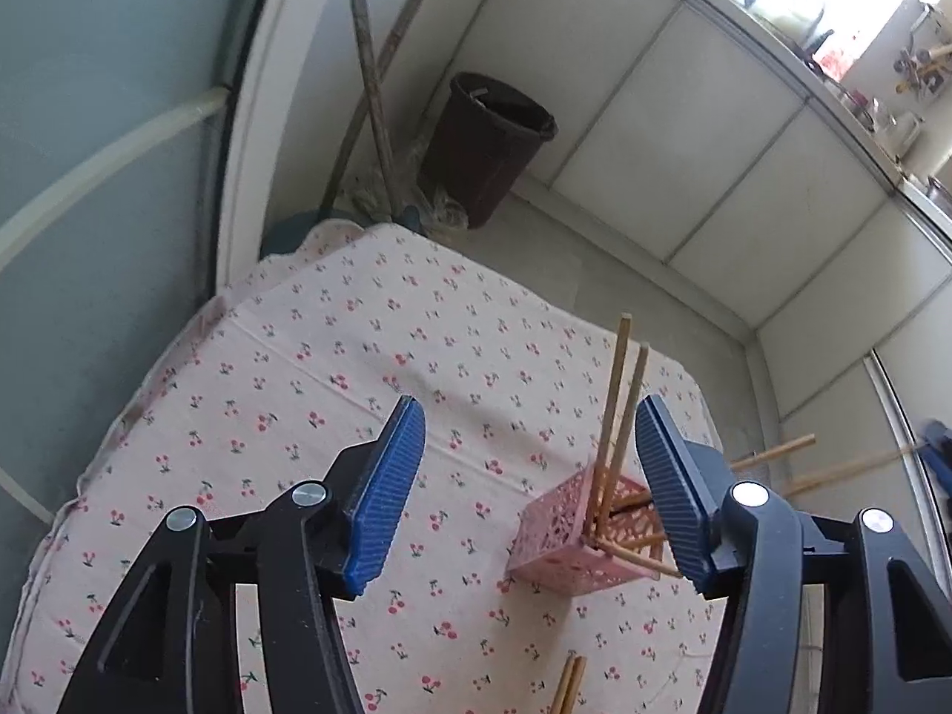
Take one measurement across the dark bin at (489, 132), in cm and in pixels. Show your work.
Actual size ~ 21.3 cm
Edge pixels: (440, 117), (518, 176)
Size in the image = sqrt((518 - 440)**2 + (176 - 117)**2) = 98 px
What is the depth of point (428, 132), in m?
1.011
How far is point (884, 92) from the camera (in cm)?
125.3
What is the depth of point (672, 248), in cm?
127.4
